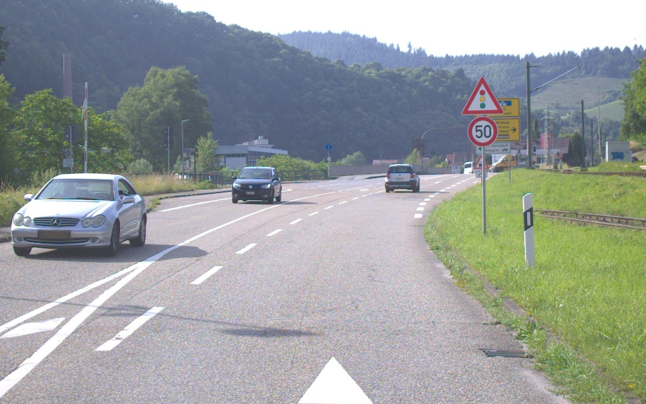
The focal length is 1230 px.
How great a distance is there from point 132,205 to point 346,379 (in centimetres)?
1342

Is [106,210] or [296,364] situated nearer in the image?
[296,364]

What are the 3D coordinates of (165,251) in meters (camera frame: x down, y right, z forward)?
(0.81, -2.61, 20.33)

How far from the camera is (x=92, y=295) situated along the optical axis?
13.4 metres

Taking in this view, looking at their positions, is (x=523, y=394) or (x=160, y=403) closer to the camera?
(x=160, y=403)

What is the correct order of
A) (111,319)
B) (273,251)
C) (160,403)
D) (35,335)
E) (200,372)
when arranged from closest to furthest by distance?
(160,403)
(200,372)
(35,335)
(111,319)
(273,251)

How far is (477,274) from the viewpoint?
16461 mm

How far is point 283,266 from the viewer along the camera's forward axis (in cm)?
1788

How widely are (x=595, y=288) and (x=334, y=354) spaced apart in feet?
12.7

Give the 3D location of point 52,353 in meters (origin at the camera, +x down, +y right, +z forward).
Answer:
(1.16, -2.08, 9.44)

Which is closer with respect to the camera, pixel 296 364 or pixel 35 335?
pixel 296 364

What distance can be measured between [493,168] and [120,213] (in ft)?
144

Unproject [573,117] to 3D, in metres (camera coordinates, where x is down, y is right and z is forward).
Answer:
(-4.29, 12.74, 62.40)

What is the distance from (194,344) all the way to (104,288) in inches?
171

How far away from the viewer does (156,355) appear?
375 inches

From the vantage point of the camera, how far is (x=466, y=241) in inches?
854

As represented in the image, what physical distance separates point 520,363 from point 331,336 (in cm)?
185

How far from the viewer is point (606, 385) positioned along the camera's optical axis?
26.7 feet

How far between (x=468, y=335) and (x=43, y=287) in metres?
5.63

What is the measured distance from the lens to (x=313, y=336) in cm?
1066

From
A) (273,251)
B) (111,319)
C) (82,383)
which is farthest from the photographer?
(273,251)

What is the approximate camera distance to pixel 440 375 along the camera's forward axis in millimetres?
8816

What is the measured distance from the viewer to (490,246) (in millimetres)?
19539
